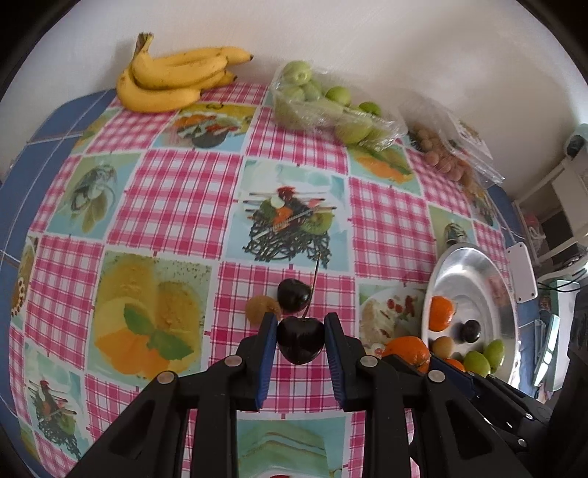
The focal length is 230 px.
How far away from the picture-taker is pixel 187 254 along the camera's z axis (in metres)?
0.181

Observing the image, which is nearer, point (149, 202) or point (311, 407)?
point (311, 407)

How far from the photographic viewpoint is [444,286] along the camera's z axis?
0.767 feet

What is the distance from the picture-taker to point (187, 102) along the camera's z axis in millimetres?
234

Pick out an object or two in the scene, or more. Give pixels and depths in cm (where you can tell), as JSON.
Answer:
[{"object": "brown longan", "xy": [261, 309]}, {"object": "dark cherry", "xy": [300, 339], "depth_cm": 11.5}]

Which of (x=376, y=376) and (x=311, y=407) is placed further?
(x=311, y=407)

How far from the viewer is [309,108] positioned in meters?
0.218

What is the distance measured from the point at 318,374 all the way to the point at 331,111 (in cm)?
27.3

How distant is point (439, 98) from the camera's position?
288 mm

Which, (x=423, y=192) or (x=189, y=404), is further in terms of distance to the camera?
(x=423, y=192)

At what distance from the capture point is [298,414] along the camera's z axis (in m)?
0.155

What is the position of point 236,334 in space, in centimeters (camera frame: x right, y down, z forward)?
(-4.9, 6.0, 16.9)

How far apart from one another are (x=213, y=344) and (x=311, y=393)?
9.0 cm

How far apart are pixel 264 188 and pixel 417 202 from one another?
0.206m

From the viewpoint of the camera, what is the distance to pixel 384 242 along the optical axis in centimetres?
23.5

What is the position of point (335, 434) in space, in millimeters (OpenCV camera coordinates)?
(33, 154, 153)

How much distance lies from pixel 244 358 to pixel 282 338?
0.036m

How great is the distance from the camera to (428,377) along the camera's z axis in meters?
0.065
